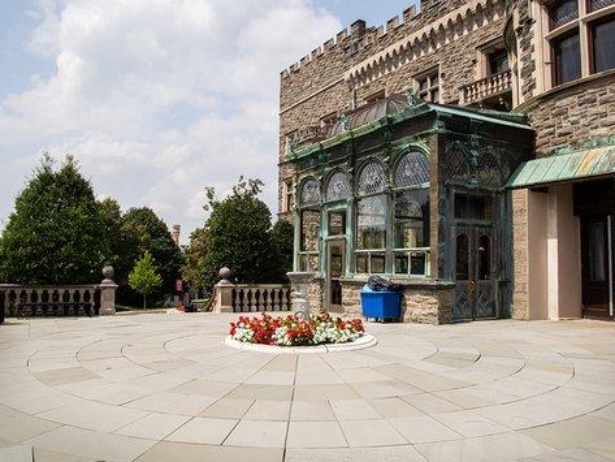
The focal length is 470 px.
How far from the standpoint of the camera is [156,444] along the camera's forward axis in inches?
160

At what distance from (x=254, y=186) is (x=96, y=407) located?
2695cm

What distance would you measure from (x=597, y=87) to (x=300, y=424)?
1208cm

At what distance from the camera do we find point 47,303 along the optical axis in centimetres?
1645

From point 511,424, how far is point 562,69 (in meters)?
12.2

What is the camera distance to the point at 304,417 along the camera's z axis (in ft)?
15.7

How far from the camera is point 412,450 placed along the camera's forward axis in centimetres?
395

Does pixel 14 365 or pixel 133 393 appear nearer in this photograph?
pixel 133 393

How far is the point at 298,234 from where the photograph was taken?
1863 cm

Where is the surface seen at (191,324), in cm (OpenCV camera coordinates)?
(-321, 260, 1299)

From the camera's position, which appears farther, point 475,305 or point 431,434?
point 475,305

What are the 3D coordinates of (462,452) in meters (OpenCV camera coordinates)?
(1.29, 1.84, 3.92)

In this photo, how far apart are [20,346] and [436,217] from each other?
992 cm

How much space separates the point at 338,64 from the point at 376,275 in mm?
19320

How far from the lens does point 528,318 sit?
1286 centimetres

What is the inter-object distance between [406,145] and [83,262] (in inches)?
581

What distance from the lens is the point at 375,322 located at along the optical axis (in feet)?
42.4

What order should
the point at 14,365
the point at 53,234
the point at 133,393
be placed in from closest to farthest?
the point at 133,393 < the point at 14,365 < the point at 53,234

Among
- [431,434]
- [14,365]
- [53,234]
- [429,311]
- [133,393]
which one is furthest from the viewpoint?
[53,234]

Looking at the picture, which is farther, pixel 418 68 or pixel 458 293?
pixel 418 68

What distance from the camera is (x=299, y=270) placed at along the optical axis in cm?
1843

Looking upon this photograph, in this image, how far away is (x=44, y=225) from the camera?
65.8 feet

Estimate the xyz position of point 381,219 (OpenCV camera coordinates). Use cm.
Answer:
(231, -37, 1453)
